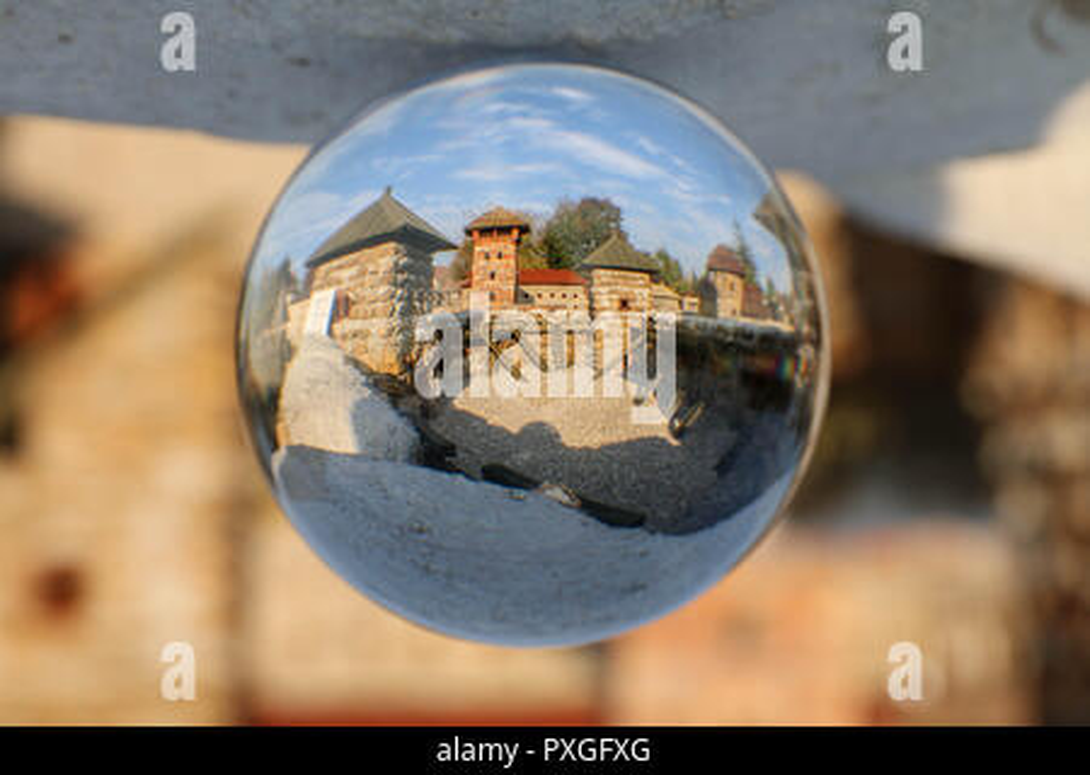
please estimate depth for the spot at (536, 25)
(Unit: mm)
about 167 millimeters

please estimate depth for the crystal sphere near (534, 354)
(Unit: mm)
about 149 millimeters

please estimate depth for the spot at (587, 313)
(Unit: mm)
about 150 millimeters

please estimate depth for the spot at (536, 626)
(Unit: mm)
about 171 millimeters

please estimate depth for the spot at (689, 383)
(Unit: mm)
about 156 millimeters

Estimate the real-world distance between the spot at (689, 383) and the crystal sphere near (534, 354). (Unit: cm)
about 2.2 centimeters

